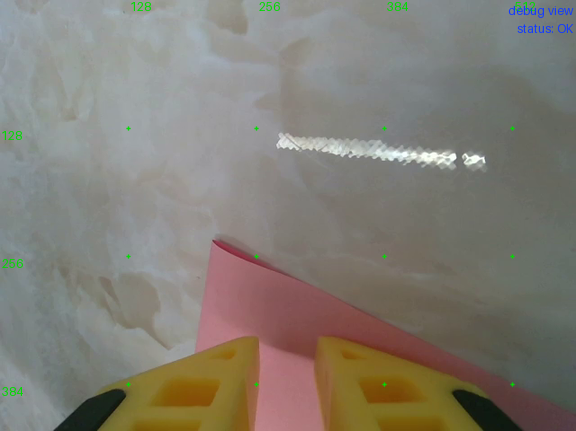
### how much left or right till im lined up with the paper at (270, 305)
0.6 cm to the left

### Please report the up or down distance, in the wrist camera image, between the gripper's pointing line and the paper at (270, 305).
0.8 cm up

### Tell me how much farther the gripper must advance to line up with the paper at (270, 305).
0.9 cm

